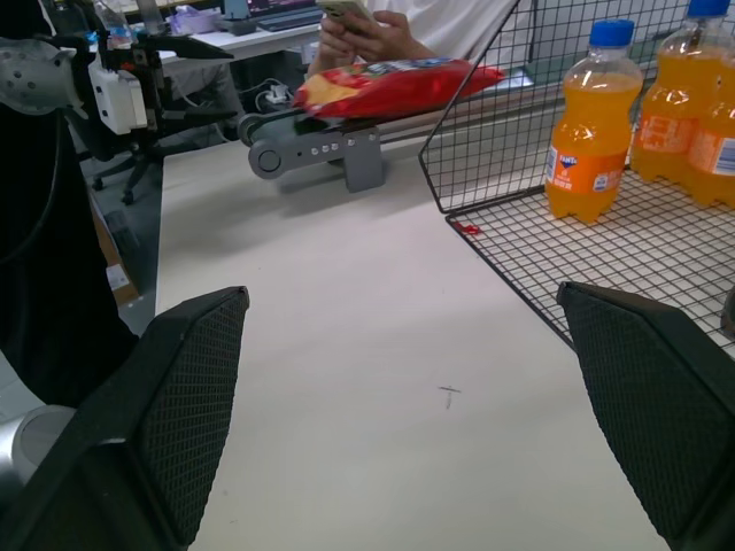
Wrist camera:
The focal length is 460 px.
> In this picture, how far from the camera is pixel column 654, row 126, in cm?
Around 42.6 cm.
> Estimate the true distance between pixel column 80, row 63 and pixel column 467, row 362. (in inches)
Looks like 15.6 in.
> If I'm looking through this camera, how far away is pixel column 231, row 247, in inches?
Its depth is about 17.8 in.
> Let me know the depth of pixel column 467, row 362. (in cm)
I'd say 30.2 cm.
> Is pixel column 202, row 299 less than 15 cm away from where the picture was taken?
Yes
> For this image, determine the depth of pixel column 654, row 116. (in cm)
Close to 42.2 cm.
